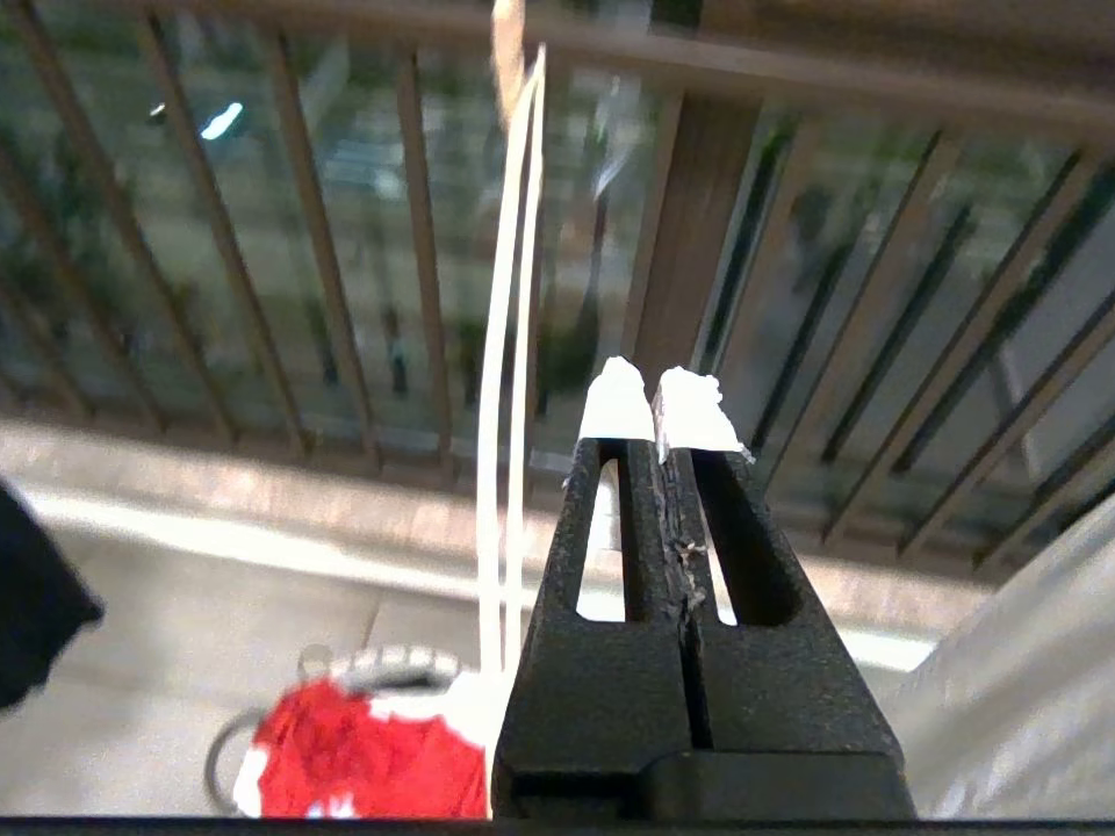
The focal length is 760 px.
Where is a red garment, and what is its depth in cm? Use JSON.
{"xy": [358, 764], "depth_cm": 95.8}
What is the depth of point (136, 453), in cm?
130.1
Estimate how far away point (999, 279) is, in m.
0.793
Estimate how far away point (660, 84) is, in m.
0.640
